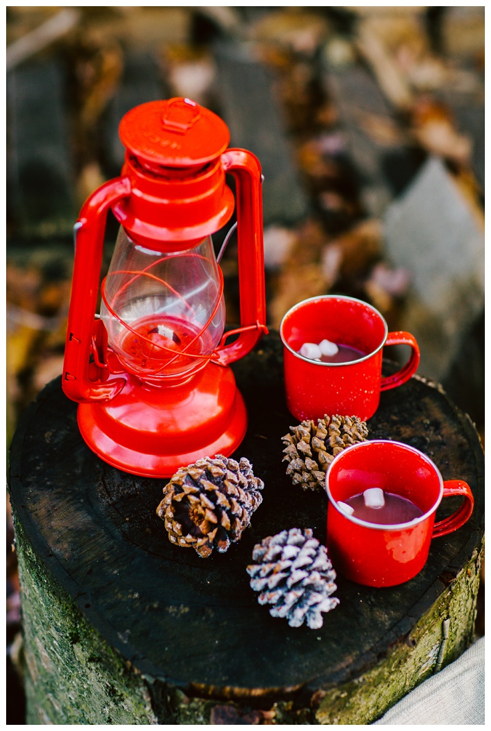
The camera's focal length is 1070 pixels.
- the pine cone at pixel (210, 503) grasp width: 7 centimetres
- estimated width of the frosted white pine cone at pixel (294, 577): 6 centimetres
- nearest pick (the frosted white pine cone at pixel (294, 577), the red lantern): the frosted white pine cone
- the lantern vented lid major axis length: 6 centimetres
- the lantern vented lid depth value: 63 centimetres
